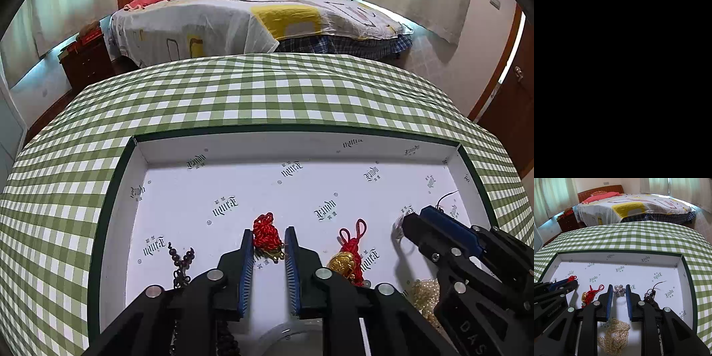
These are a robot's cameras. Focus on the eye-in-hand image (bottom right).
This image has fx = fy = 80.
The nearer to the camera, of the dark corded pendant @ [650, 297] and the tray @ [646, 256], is the dark corded pendant.
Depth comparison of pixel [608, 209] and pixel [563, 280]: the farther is pixel [608, 209].
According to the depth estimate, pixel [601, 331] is 10 centimetres from the camera.
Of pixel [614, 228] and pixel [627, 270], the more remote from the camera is pixel [614, 228].
